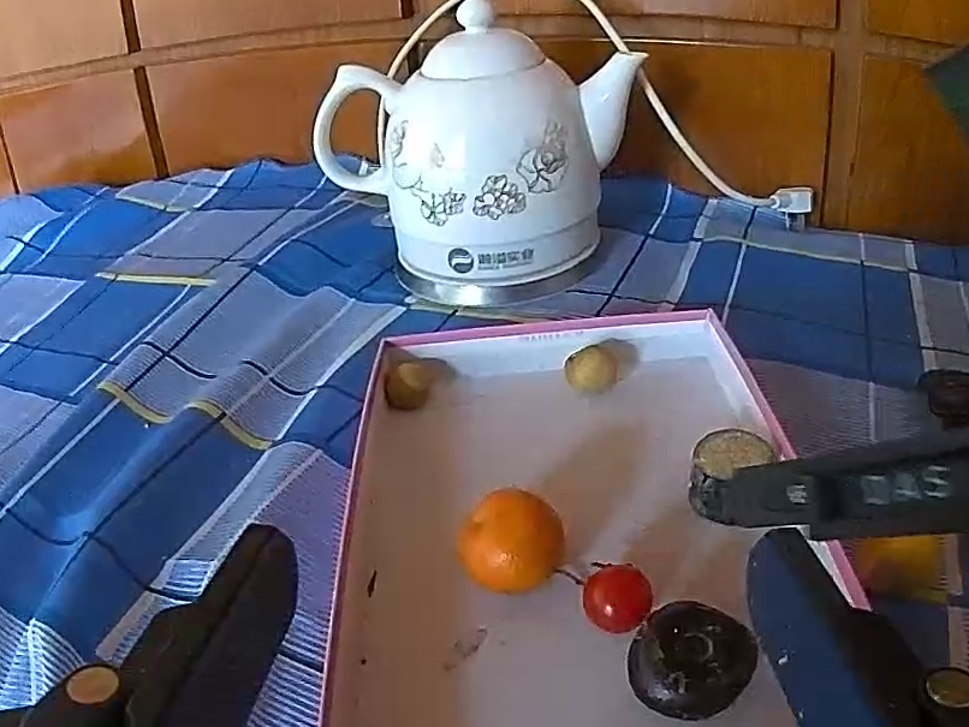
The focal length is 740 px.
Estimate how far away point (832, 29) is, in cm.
52.7
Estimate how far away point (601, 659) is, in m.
0.259
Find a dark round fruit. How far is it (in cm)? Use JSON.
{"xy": [689, 661], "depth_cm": 22.6}
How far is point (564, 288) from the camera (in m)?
0.514
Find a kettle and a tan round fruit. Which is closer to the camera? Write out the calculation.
Kettle: pixel (495, 146), depth ~ 45.6 cm
Tan round fruit: pixel (588, 368), depth ~ 39.1 cm
Comparison: 39.1 < 45.6
Closer to the camera: tan round fruit
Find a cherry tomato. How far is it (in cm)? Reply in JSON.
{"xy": [616, 601], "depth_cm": 26.1}
